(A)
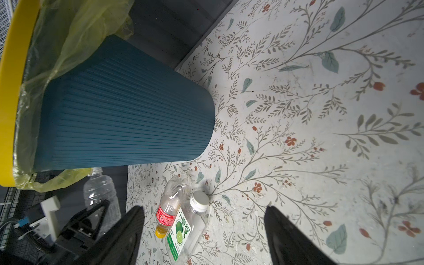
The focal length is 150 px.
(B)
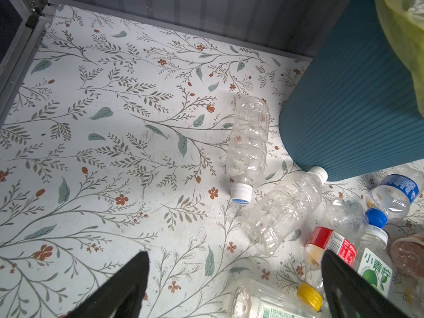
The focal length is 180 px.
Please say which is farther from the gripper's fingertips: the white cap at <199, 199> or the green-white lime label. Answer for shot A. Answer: The green-white lime label
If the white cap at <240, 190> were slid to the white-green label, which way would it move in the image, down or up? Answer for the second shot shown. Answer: Down
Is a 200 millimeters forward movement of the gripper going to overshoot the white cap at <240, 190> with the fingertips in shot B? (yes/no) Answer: Yes
